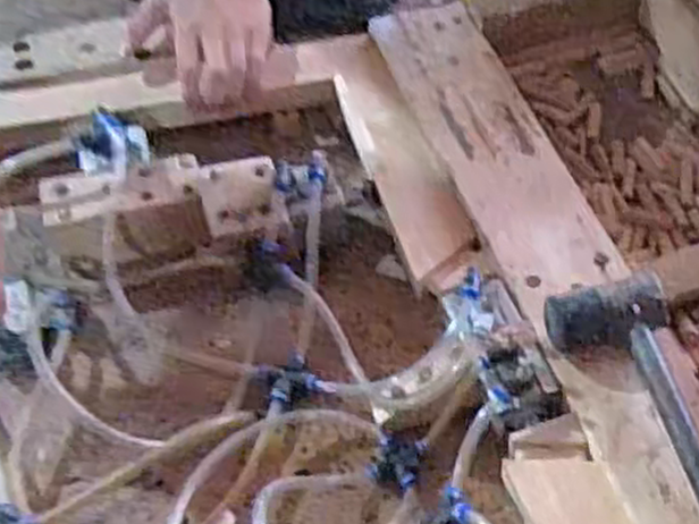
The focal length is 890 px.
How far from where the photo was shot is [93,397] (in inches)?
30.42

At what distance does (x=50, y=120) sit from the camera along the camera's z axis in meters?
0.894

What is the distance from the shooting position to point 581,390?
2.099 ft

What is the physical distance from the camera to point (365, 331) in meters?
0.776

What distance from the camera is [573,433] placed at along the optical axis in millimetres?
635

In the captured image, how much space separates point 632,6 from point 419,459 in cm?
56.4

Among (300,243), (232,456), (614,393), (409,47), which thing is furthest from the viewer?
(409,47)

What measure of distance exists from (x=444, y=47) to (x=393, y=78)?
0.205 ft

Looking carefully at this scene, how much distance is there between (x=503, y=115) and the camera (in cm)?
83.3

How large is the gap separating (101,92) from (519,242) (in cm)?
40.9

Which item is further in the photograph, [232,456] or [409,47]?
[409,47]

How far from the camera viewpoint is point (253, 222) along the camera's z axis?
2.568ft

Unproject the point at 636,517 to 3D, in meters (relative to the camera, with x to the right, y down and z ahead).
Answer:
(0.198, 0.178, 0.581)

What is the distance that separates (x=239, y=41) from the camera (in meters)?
0.890

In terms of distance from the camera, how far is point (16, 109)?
888 millimetres

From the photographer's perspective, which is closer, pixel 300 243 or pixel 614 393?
pixel 614 393

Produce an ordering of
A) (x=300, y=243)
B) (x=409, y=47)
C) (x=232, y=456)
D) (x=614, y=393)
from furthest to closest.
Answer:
(x=409, y=47), (x=300, y=243), (x=232, y=456), (x=614, y=393)

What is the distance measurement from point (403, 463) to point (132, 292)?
0.267 meters

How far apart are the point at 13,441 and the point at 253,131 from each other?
13.44 inches

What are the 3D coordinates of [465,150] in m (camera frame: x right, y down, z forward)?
(0.106, -0.097, 0.803)

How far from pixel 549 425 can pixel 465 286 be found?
0.410 ft

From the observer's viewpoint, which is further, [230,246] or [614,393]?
[230,246]

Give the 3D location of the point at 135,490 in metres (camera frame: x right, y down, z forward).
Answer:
(-0.148, 0.169, 0.693)
